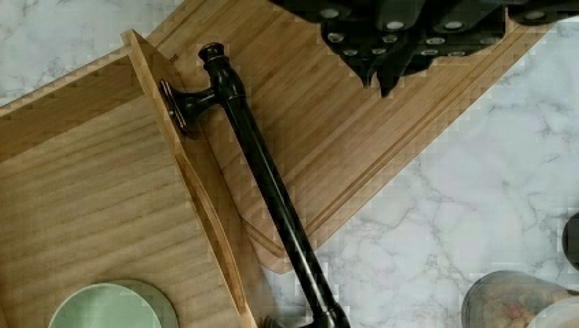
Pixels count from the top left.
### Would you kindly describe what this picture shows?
A black gripper reaches in over a wooden board on a white and grey marble-patterned surface, beside an open wooden drawer with a glossy black handle and a pale green bowl inside.

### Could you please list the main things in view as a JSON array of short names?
["wooden drawer", "black bar handle", "pale green bowl", "wooden board", "marble-patterned surface", "black gripper", "rounded translucent container", "dark object at the right edge"]

### camera to the pale green bowl near (112, 308) longer than camera to the long black bar handle near (266, 178)? True or false?
True.

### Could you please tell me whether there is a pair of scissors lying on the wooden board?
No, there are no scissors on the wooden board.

